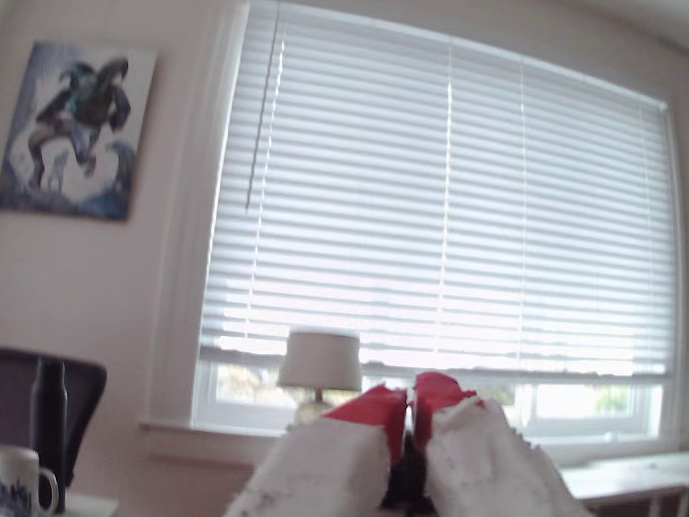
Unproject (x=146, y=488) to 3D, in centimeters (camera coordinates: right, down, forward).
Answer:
(-54.8, 63.6, 165.2)

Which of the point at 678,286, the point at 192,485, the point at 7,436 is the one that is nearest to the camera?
the point at 7,436

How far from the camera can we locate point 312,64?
2.00 meters

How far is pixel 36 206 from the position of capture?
1719mm

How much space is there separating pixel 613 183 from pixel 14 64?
209.4 cm

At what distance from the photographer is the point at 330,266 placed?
189.9 cm

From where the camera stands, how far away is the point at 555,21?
2281 mm

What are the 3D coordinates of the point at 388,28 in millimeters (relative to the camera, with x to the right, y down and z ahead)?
(147, -775, 2097)

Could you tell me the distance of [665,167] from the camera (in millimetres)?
2273

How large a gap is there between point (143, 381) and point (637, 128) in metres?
1.95

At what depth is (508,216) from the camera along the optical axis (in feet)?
6.76

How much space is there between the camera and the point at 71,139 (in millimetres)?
1777

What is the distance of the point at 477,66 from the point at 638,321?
3.473 ft

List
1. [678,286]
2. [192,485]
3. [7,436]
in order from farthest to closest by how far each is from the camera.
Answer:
[678,286] > [192,485] > [7,436]

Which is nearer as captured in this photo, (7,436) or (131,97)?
(7,436)

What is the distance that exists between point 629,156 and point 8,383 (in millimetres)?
2156

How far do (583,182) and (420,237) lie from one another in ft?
2.17

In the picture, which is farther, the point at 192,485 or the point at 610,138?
the point at 610,138

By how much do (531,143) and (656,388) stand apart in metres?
0.99

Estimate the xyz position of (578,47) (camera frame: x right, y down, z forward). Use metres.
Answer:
(0.897, -0.816, 2.281)

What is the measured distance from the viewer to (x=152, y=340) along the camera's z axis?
173.4 cm

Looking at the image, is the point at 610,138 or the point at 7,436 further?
the point at 610,138

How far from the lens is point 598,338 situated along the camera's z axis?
206.7cm
